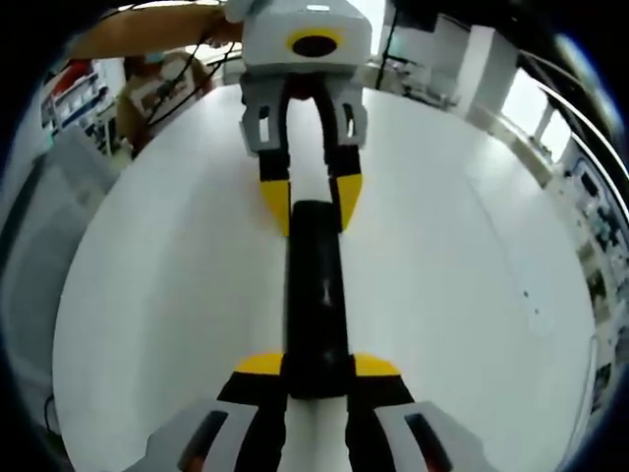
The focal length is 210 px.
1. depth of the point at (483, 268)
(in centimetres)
17.8 centimetres
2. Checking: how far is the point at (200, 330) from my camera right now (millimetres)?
129 millimetres
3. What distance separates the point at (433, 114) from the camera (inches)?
18.2 inches
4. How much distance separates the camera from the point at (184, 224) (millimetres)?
176 millimetres
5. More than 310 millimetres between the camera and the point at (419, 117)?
yes
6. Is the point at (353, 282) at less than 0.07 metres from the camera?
no
